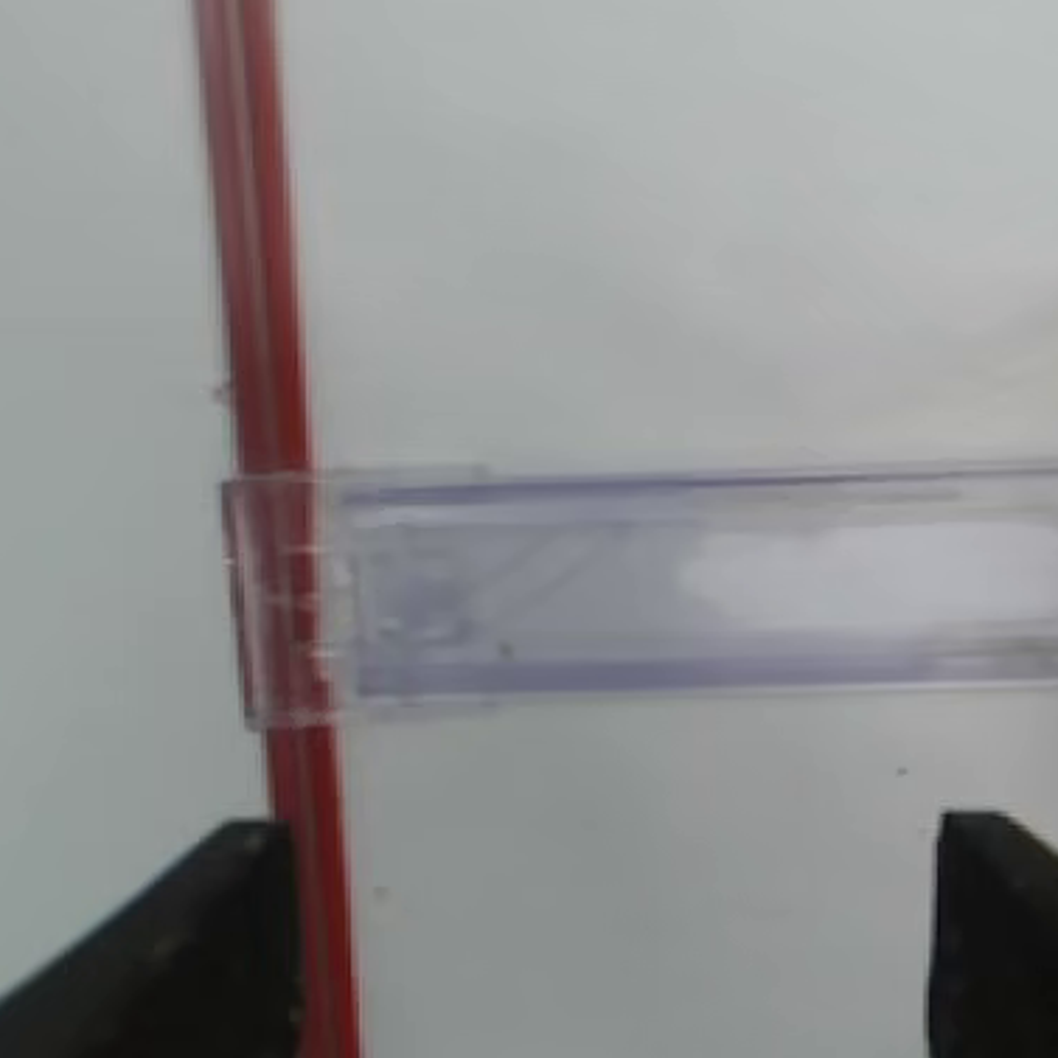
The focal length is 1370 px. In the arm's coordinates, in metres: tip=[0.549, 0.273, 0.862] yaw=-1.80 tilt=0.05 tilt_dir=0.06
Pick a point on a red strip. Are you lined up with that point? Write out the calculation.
Red strip: at (239, 29)
Where the gripper would land: (616, 591)
Error right in the image ≈ -0.049 m
Error up in the image ≈ 0.078 m
Image right, in the arm's axes = (cos(yaw), sin(yaw)) = (cos(-1.80), sin(-1.80)) = (-0.227, -0.974)
Image up, in the arm's axes = (-sin(yaw), cos(yaw)) = (0.974, -0.227)
Move = error right * image right + error up * image up = -0.049 * (-0.227, -0.974) + 0.078 * (0.974, -0.227) = (0.087, 0.030) m
New position = tip + move = (0.549, 0.273) + (0.087, 0.030) = (0.636, 0.303) m
Distance to move = sqrt(0.087^2 + 0.030^2) = 0.092 m
Lined up (within 0.02 m)? 0.092 >= 0.02, so no
